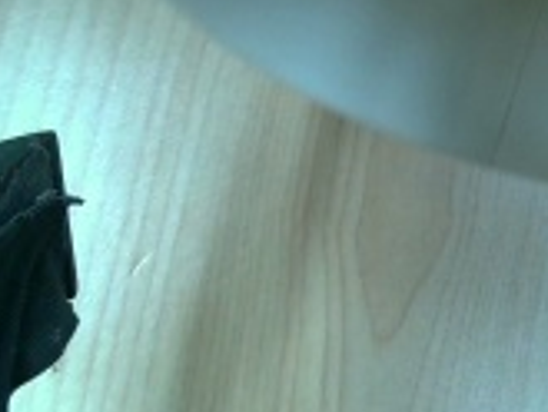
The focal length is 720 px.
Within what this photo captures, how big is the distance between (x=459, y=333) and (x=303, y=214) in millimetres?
46

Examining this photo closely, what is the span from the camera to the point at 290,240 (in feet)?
0.552

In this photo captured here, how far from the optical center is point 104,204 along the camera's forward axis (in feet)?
0.549

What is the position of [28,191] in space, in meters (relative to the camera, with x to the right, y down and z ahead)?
(-0.026, -0.002, 0.080)

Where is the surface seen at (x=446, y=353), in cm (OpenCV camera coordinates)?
(4.0, 3.4, 16.6)

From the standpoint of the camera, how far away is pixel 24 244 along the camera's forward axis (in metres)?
0.079

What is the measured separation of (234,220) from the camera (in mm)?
168

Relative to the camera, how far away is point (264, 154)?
0.561 ft

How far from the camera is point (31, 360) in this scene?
84 mm

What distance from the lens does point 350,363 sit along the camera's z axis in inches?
6.48

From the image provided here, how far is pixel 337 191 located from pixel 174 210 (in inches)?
1.49

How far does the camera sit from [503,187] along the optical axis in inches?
6.81

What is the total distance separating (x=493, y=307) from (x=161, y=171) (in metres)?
0.084

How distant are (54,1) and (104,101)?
0.028 metres

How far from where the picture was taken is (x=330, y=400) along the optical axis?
163mm

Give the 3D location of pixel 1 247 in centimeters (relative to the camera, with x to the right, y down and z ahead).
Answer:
(-2.7, 0.4, 7.5)

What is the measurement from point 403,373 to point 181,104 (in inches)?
3.18

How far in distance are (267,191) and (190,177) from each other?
0.018 meters
